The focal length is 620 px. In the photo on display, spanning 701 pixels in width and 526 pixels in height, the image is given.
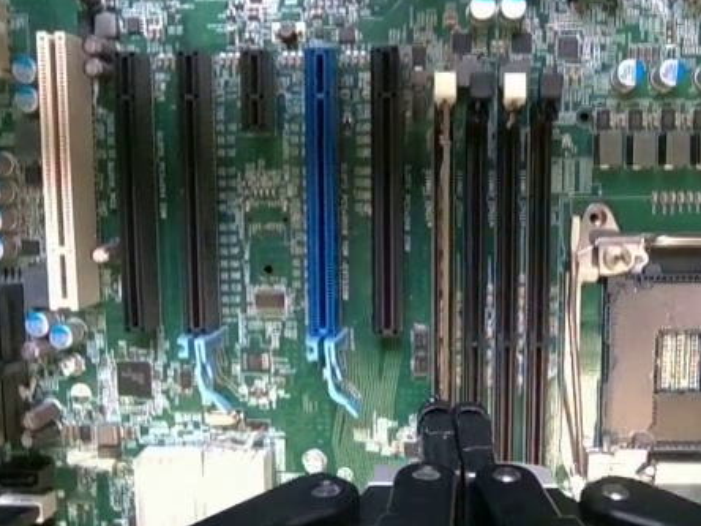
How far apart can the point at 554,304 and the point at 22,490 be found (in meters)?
0.191

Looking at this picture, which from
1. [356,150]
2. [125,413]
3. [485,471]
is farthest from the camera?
[125,413]

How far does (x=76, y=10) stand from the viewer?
206 millimetres

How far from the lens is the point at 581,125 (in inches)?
7.56

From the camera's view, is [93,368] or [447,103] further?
[93,368]

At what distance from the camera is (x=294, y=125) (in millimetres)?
203

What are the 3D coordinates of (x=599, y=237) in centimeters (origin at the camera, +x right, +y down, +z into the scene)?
(7.9, -0.8, 19.2)

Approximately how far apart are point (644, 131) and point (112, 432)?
0.202 meters

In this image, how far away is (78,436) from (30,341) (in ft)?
0.125

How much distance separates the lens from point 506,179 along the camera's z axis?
0.194 metres

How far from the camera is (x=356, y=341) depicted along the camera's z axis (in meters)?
0.209

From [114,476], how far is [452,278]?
13.6 centimetres

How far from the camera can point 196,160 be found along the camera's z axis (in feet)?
0.662

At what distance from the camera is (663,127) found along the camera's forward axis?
0.188m

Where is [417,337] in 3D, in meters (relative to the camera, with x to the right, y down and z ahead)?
(0.022, 0.024, 0.205)

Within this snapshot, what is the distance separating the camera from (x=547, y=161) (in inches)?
7.52

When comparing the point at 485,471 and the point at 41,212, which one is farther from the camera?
the point at 41,212

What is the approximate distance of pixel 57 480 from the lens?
22.7 centimetres

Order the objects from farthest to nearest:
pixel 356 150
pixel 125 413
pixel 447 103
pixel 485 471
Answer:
pixel 125 413 > pixel 356 150 > pixel 447 103 > pixel 485 471

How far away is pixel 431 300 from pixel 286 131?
7.3 centimetres

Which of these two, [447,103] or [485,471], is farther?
[447,103]

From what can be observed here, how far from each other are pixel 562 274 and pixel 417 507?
0.395 ft

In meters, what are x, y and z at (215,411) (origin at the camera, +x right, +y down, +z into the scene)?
(-0.046, 0.051, 0.218)
